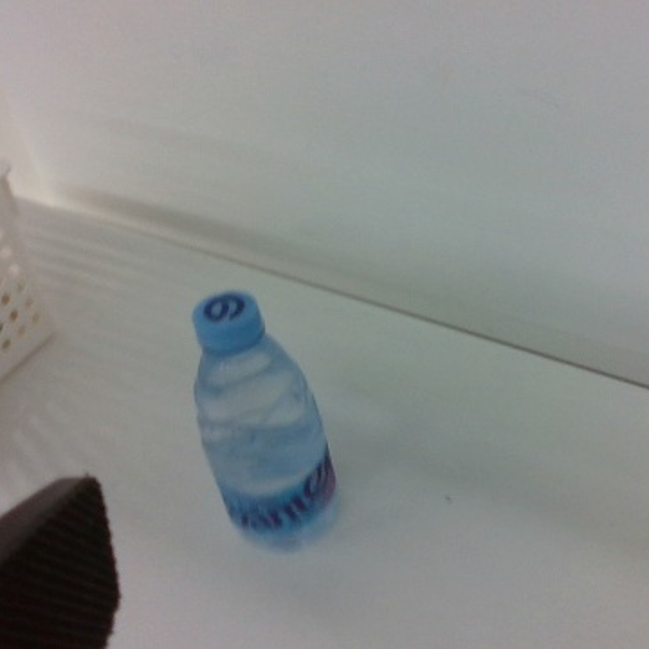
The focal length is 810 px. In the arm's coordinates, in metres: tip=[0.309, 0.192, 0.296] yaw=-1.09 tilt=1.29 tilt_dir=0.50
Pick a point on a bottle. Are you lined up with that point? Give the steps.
Bottle: pixel (258, 415)
Spot straight below the gripper: below the picture
Offset right in the picture ≈ -0.089 m
Offset up in the picture ≈ 0.234 m
Picture right, in the arm's axes = (cos(yaw), sin(yaw)) = (cos(-1.09), sin(-1.09)) = (0.462, -0.887)
Picture up, in the arm's axes = (-sin(yaw), cos(yaw)) = (0.887, 0.462)
Move = offset right × picture right + offset up × picture up = -0.089 × (0.462, -0.887) + 0.234 × (0.887, 0.462) = (0.166, 0.187) m
Target = tip + move = (0.309, 0.192) + (0.166, 0.187) = (0.475, 0.379) m
Length of the move = √(0.166² + 0.187²) = 0.250 m
Lined up (within 0.02 m)? 0.250 ≥ 0.02, so no
